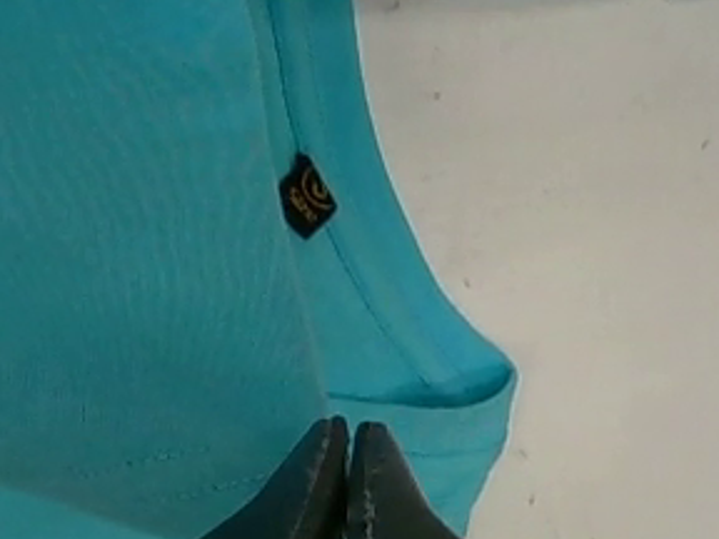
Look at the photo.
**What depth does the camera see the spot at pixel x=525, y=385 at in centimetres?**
31.5

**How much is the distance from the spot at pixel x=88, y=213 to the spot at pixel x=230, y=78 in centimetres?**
4.8

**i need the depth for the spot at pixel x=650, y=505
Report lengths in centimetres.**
34.6

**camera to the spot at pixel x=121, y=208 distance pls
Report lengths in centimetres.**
24.4

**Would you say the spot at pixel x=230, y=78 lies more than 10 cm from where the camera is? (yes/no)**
yes

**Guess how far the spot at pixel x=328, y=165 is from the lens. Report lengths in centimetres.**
27.1

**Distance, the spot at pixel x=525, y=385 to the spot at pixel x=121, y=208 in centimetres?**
14.3

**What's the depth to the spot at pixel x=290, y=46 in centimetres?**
26.0

